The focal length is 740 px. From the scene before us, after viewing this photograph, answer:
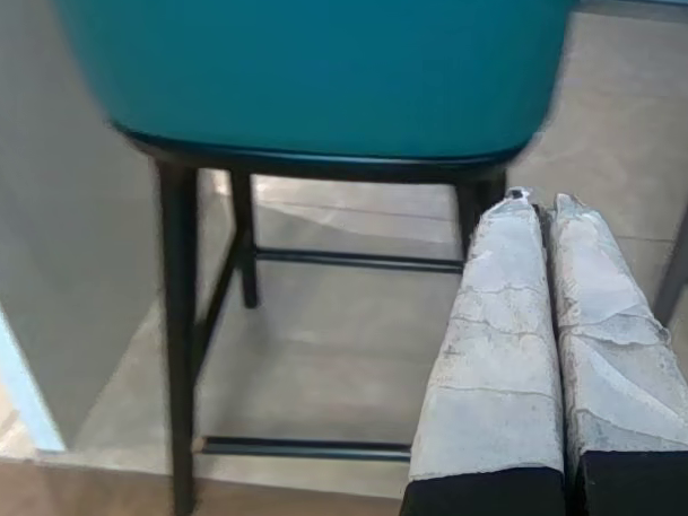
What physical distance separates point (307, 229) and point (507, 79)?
878mm

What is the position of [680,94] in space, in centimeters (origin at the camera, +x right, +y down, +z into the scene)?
(85.0, -41.7, 173.7)

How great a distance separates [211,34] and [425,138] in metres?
0.162

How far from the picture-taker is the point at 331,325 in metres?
1.176

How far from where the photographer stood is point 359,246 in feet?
4.352

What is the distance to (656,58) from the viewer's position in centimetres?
188.9

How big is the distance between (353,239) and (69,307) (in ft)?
1.674

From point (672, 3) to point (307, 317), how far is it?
1689 millimetres

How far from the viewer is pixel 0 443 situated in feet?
3.411

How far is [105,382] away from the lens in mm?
1098

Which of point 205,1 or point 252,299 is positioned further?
point 252,299

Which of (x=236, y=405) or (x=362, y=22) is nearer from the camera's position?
(x=362, y=22)

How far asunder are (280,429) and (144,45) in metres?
0.638

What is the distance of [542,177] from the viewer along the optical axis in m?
1.485

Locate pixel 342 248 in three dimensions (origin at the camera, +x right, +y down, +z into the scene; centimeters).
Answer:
(0.4, -1.6, 132.2)

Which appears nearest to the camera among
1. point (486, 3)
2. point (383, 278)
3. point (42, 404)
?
point (486, 3)

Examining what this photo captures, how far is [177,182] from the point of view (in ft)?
2.200

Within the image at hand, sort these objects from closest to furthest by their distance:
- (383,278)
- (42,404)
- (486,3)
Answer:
(486,3) → (42,404) → (383,278)

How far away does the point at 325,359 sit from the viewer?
44.20 inches

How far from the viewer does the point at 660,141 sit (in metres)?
1.576

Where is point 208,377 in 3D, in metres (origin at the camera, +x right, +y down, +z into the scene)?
(-0.189, 0.174, 1.109)

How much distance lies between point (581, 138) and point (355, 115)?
1195mm
